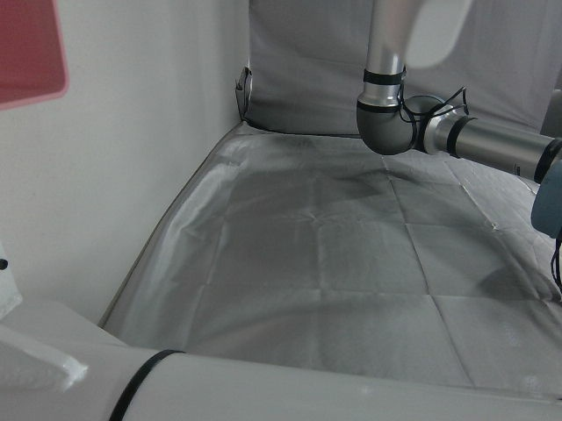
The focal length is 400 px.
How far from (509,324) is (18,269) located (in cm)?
63.0

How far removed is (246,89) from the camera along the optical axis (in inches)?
48.99

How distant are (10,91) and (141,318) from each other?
1.225ft

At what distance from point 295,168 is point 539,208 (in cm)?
55.3

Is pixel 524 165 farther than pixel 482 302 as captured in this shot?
Yes

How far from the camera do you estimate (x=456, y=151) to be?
859mm

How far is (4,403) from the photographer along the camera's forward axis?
228 millimetres

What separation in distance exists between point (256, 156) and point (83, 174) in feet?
2.02

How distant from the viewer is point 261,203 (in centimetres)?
86.0

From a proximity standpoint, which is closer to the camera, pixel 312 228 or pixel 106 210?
pixel 106 210

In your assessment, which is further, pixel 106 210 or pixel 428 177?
pixel 428 177

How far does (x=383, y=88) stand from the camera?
0.81 metres

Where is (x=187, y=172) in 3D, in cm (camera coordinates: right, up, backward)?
(-19.7, 7.9, -83.9)

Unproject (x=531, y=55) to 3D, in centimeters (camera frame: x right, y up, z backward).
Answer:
(72.3, 44.9, -117.0)

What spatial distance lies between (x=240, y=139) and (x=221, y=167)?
0.665 feet

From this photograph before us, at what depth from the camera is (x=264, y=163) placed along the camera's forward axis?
3.405ft

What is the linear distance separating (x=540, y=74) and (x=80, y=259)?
1308mm

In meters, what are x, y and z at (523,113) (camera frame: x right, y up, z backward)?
(0.740, 0.297, -1.240)

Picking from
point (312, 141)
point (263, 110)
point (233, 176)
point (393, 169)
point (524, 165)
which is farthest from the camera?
point (263, 110)

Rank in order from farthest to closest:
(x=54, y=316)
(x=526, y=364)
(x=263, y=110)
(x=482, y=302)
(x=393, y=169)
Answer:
1. (x=263, y=110)
2. (x=393, y=169)
3. (x=482, y=302)
4. (x=526, y=364)
5. (x=54, y=316)

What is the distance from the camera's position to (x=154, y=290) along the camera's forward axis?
1.992ft

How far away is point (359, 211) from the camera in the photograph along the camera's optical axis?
0.85 meters

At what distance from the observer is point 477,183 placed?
3.281 ft
